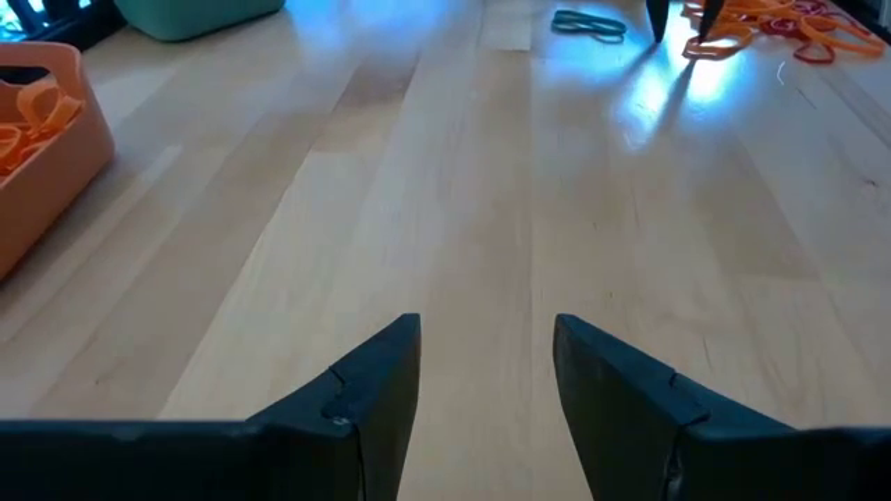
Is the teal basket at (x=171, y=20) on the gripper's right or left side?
left
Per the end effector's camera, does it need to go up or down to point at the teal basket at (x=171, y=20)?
up
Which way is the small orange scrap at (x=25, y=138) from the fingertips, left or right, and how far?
left 228 mm
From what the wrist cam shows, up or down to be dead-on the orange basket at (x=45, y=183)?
up
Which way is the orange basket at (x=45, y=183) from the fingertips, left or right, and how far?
left 207 mm
